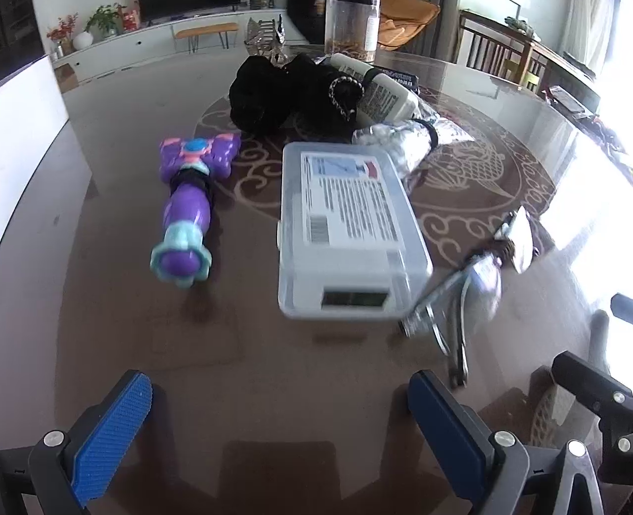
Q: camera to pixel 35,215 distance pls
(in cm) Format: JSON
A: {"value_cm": 15.8}
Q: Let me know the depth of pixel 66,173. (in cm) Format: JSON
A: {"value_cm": 19.0}
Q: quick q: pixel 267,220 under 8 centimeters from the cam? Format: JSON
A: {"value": false}
